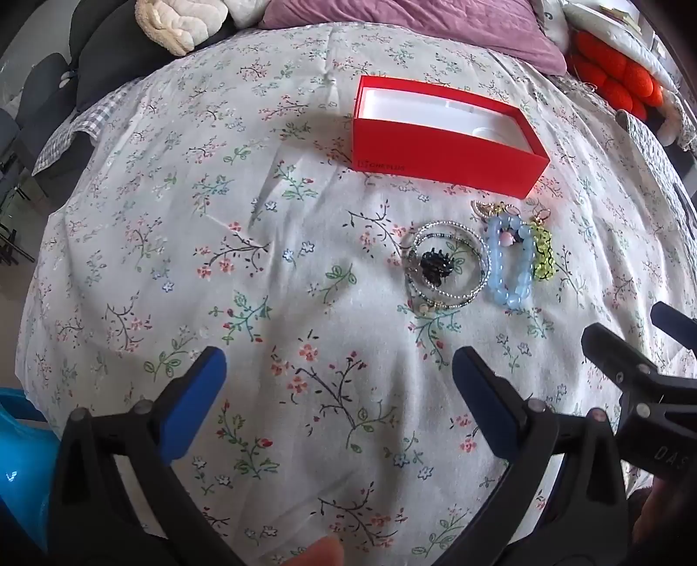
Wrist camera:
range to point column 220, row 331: 16.1 cm.
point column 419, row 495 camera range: 10.9 cm.
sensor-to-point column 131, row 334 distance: 15.3 cm.
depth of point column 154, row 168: 25.5 cm.
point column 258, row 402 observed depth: 13.8 cm.
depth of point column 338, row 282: 17.7 cm.
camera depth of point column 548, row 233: 18.1 cm.
